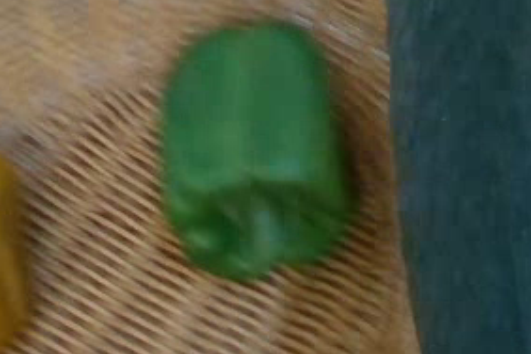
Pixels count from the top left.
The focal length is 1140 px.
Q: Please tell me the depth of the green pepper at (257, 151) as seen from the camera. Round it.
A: about 15 inches
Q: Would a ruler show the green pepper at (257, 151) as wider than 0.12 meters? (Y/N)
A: N
